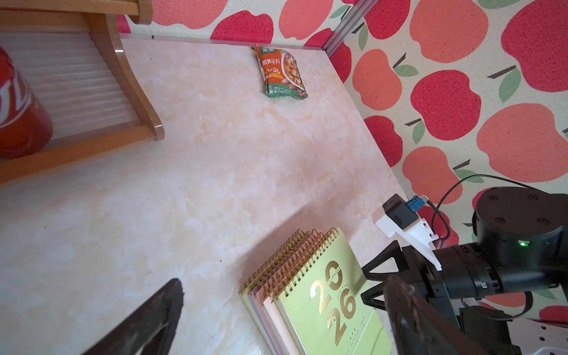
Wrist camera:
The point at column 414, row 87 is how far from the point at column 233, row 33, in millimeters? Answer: About 533mm
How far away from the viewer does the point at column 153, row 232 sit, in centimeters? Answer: About 24.6cm
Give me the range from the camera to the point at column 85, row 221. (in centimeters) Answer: About 21.6cm
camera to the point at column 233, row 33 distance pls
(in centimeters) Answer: About 46.4cm
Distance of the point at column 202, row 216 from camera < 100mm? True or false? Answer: False
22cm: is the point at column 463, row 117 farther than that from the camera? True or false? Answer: True
